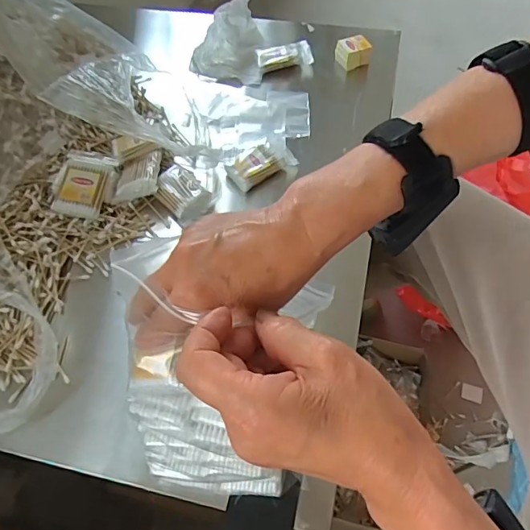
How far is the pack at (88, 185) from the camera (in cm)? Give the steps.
Endpoints: (91, 153), (74, 217)
Physical size ≈ 8.6 cm
Size in pixels = √((91 - 74)² + (217 - 153)²) = 66 px
Focal length ≈ 470 px
Distance = focal length · physical size / size in pixels = 470 · 8.6 / 66 = 61.2 cm
